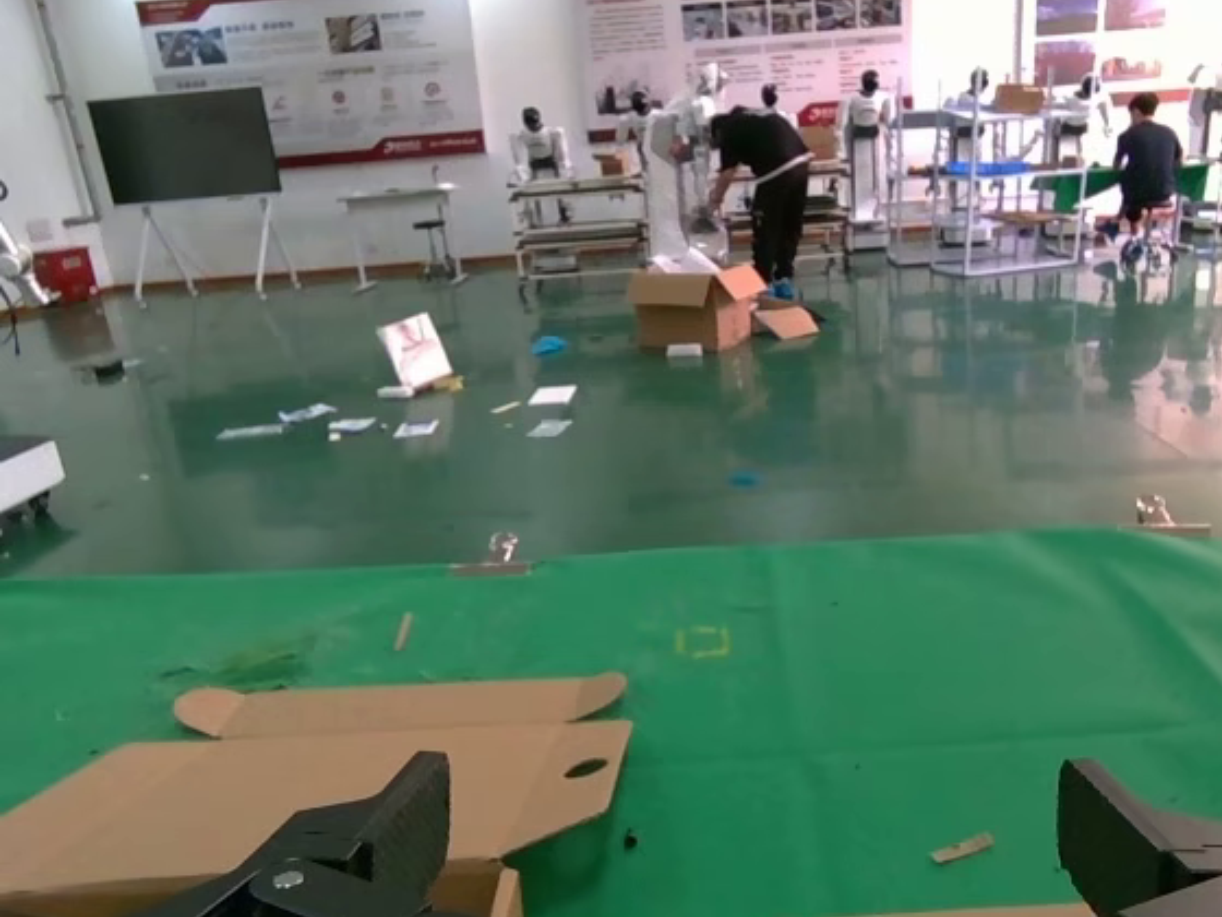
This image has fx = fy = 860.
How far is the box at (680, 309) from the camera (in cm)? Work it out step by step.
Physical size ≈ 62.6 cm
Opposite edges: (636, 311), (749, 308)
Apparent size = sqrt((749 - 636)^2 + (311 - 308)^2) = 113 px
Depth = focal length * physical size / apparent size = 860 * 62.6 / 113 = 476.4 cm
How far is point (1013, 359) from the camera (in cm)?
421.0
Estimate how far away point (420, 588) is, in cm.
74.3
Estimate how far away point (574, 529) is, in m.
2.749
